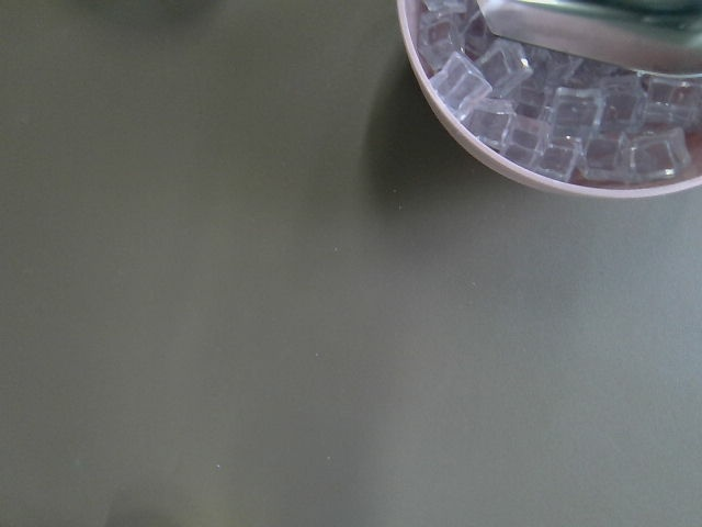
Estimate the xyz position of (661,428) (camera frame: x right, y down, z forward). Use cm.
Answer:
(18.9, 10.2, 30.9)

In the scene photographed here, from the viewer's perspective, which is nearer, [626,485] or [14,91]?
[626,485]

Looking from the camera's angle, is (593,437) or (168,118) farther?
(168,118)

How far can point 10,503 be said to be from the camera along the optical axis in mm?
332

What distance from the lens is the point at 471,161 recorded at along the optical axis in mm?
326

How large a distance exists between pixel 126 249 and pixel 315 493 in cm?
20.0

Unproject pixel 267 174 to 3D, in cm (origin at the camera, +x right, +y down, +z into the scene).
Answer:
(-5.6, -5.8, 33.3)

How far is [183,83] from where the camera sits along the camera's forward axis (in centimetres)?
34.0

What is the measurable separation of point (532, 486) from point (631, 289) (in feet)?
0.448

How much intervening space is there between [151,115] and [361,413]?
240mm

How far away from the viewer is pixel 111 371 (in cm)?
33.3

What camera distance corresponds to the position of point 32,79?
347 millimetres

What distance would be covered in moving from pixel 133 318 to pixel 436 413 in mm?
205

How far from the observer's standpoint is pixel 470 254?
322 mm

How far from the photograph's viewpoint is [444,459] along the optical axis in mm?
316

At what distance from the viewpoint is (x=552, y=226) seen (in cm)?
32.0

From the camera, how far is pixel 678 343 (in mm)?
311

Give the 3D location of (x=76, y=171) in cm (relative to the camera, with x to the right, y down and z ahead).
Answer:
(-18.6, -6.1, 34.2)

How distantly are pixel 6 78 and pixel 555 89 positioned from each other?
35.8 centimetres

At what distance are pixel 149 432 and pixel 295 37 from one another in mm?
276
